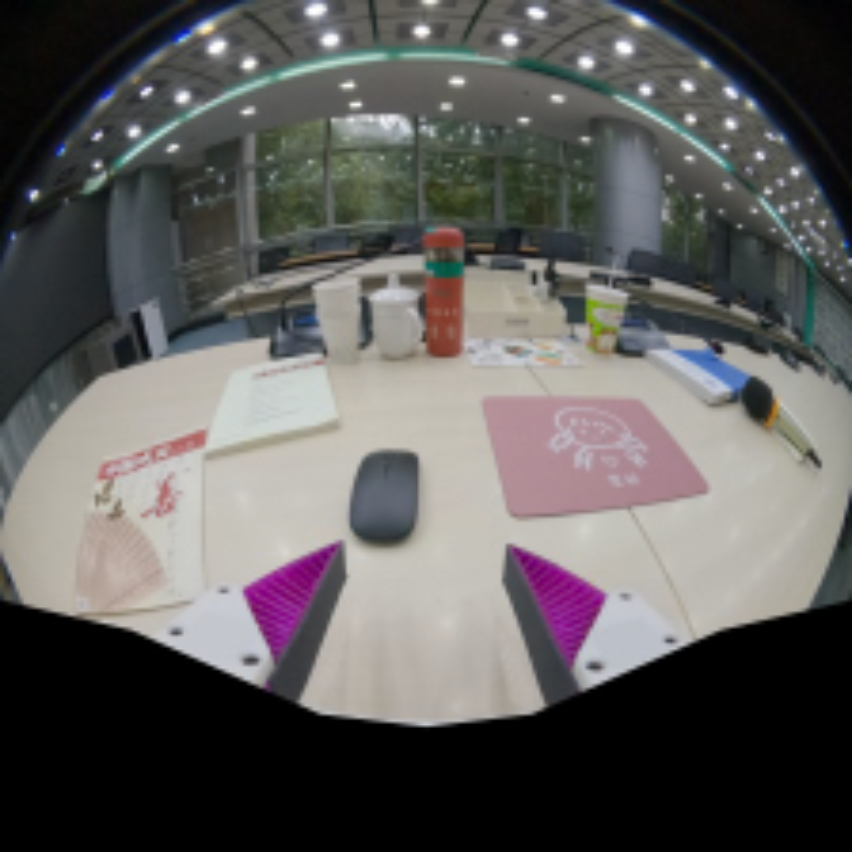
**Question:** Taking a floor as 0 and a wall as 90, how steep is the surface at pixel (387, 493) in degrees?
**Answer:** 2 degrees.

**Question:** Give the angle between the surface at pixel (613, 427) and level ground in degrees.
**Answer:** 1 degree.

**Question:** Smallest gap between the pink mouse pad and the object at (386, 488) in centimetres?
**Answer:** 8 cm.

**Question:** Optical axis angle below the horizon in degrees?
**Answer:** 34 degrees.

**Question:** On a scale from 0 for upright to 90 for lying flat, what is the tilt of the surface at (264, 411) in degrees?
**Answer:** 90 degrees.

